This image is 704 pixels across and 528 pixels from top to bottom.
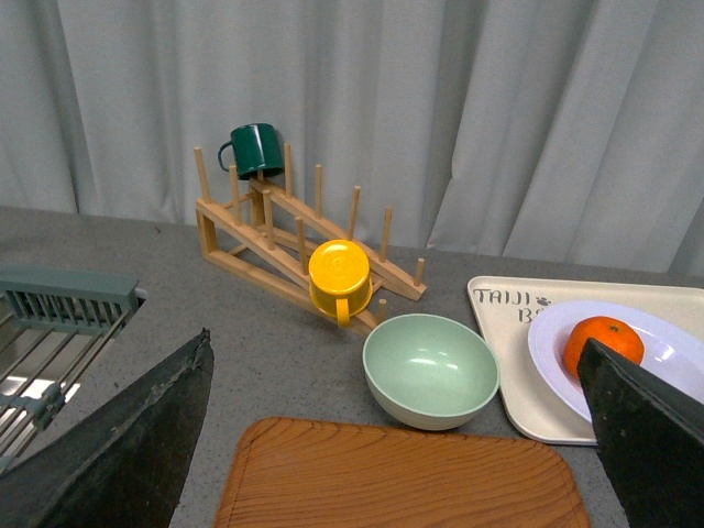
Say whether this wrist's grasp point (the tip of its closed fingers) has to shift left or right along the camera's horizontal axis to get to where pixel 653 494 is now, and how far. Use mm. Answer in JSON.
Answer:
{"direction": "right", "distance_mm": 44}

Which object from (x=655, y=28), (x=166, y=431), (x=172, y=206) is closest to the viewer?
(x=166, y=431)

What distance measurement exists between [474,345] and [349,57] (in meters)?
0.408

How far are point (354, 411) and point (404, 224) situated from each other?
34.8 centimetres

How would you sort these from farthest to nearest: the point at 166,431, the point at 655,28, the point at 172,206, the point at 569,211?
1. the point at 172,206
2. the point at 569,211
3. the point at 655,28
4. the point at 166,431

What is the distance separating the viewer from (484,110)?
58.8 centimetres

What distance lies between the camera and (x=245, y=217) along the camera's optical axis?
710 millimetres

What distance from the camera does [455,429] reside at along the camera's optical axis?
1.428ft

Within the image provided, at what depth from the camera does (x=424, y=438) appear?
16.27 inches

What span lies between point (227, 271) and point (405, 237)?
11.26 inches

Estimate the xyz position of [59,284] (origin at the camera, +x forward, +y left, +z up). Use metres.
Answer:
(0.591, 0.396, -0.019)

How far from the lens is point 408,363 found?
49.1 cm

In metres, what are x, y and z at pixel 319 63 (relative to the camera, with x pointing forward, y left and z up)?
(0.608, 0.044, 0.288)

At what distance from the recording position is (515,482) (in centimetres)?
38.2

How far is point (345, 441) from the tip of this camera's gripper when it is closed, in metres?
0.334

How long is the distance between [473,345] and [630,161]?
0.390m

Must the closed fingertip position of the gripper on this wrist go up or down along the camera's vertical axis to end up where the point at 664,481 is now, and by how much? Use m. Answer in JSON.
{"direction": "down", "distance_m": 0.018}

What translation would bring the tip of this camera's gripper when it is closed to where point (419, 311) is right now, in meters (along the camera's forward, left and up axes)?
(0.492, -0.082, -0.038)

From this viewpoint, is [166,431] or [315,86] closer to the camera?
[166,431]

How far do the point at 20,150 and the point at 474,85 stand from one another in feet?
2.330

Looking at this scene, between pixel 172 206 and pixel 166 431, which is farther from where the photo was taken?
pixel 172 206

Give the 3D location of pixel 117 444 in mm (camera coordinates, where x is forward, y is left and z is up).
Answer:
(66, 35, -26)

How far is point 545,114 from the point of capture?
612 millimetres

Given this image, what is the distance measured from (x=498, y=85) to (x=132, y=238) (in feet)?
1.958

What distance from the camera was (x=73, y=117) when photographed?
2.240ft

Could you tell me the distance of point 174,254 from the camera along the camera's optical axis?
67.6 centimetres

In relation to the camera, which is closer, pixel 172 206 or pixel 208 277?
pixel 208 277
